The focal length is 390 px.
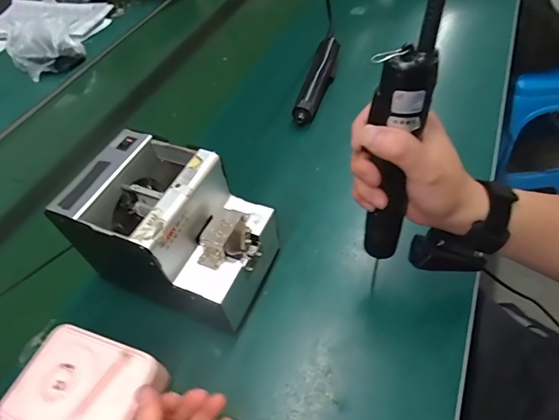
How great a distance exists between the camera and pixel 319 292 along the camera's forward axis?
44.5cm

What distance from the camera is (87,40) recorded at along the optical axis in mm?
948

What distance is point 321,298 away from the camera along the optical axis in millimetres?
441

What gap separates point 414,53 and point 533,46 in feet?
3.264

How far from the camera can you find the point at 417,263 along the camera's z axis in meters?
0.377

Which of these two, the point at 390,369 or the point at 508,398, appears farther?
the point at 508,398

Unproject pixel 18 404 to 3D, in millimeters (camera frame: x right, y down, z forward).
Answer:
(-239, 178, 355)

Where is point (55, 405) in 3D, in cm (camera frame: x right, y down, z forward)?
(-20.4, 17.8, 35.3)

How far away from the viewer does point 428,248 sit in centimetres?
37.2

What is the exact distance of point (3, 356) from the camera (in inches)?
20.69

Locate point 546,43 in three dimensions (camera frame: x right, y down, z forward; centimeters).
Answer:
(69.3, -43.1, 100.6)

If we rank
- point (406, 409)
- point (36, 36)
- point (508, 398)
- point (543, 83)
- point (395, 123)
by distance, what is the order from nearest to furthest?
1. point (395, 123)
2. point (406, 409)
3. point (508, 398)
4. point (36, 36)
5. point (543, 83)

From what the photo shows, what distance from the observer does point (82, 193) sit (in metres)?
0.376

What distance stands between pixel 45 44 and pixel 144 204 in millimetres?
666

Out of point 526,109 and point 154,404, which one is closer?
point 154,404

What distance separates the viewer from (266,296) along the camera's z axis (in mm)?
445

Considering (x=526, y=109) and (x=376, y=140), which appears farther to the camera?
(x=526, y=109)

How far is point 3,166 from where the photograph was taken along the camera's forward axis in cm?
71.9

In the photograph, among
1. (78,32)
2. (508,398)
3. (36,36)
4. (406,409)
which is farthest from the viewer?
(78,32)

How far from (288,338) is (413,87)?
280 mm

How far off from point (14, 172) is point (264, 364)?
25.01 inches

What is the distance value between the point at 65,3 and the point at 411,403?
4.020 ft

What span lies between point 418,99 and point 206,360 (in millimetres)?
328
